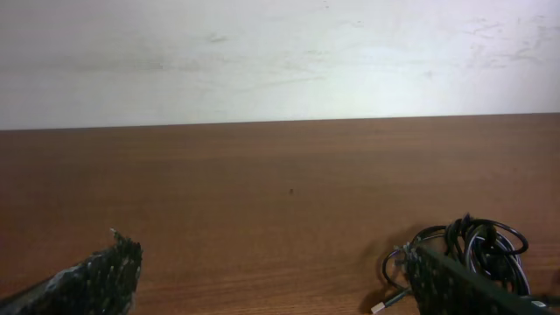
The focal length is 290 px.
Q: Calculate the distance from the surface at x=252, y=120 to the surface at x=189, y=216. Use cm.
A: 31.8cm
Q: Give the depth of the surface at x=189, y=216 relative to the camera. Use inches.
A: 14.3in
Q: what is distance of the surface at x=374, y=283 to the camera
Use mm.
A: 280mm
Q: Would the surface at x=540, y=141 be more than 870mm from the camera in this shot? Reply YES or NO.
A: NO
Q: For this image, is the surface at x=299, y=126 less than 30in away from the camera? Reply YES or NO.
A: YES
